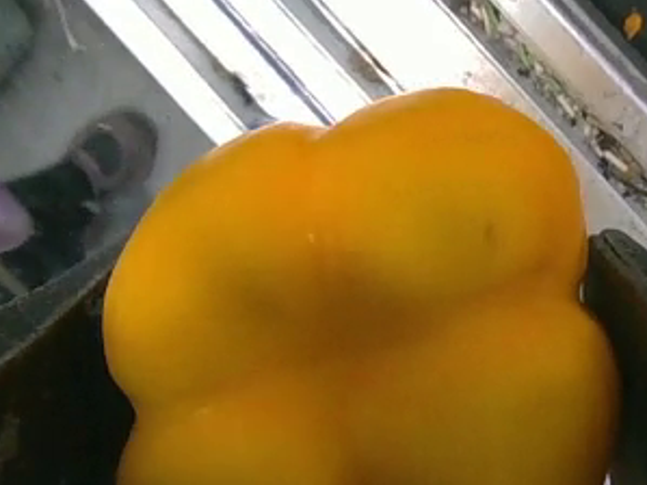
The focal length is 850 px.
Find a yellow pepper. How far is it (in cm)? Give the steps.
Position in the image: (360, 362)
Endpoints: (138, 416), (594, 324)
Apparent span = √((594 − 138)² + (416 − 324)²) = 465 px
Actual span ≈ 5.6 cm
Distance = focal length × actual span / apparent span = 850 × 5.6 / 465 = 10.2 cm
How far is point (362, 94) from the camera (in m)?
0.21
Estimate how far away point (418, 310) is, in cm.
9.9
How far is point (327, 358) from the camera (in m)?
0.10
